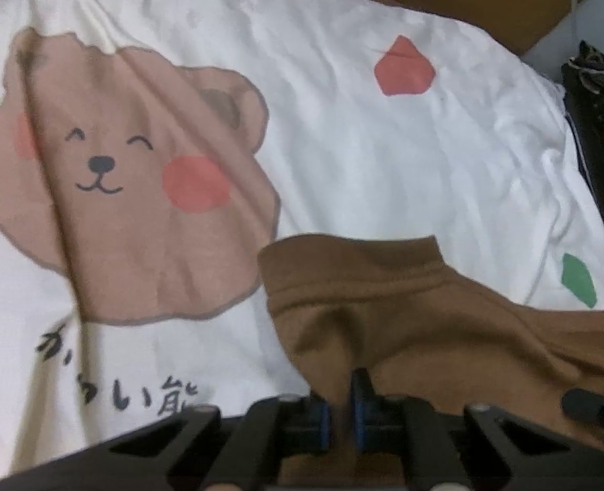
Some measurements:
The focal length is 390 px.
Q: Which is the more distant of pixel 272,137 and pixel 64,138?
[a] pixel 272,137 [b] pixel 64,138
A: [a] pixel 272,137
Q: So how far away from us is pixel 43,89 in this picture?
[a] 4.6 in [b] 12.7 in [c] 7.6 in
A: [c] 7.6 in
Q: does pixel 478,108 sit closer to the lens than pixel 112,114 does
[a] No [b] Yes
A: [a] No
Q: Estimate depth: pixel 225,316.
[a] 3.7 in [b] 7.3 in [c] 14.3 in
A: [b] 7.3 in
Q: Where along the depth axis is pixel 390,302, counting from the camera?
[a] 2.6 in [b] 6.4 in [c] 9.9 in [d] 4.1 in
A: [b] 6.4 in
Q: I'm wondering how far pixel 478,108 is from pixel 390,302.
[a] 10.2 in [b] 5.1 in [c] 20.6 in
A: [a] 10.2 in
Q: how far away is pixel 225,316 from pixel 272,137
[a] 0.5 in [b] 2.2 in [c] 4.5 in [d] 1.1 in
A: [c] 4.5 in
